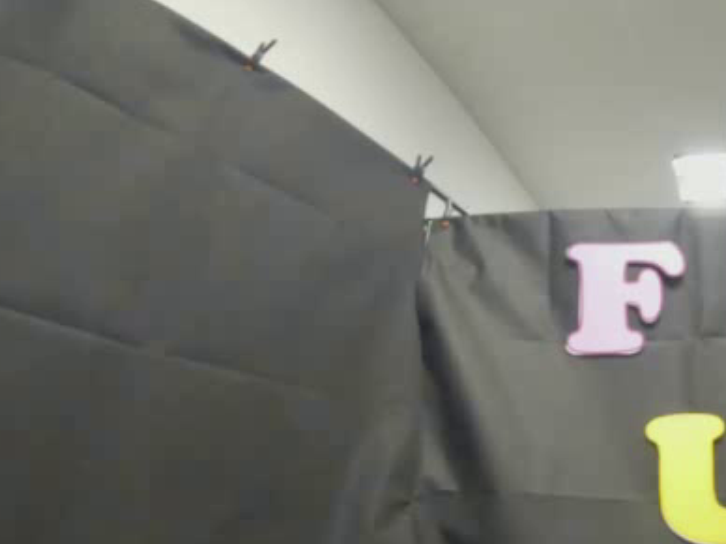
1. Checking: how far is the surface at 414,524 from my camera right now in metres? Use a full sentence.
The depth of the surface at 414,524 is 1.21 meters.
2. Checking: how far is the surface at 580,8 from my camera right now in metres? Use a full sentence.
The depth of the surface at 580,8 is 2.58 meters.
3. Checking: how far is the surface at 653,440 from my camera right now in metres? Use a full sentence.
The depth of the surface at 653,440 is 1.11 meters.
4. Checking: how far is the surface at 55,371 from my camera right now in metres? Use a full sentence.
The depth of the surface at 55,371 is 0.79 meters.
5. Checking: how far is the surface at 412,45 from my camera right now in metres? Use a full sentence.
The depth of the surface at 412,45 is 3.01 meters.
6. Checking: how far is the surface at 560,128 from my camera right now in metres? Use a full sentence.
The depth of the surface at 560,128 is 3.47 meters.
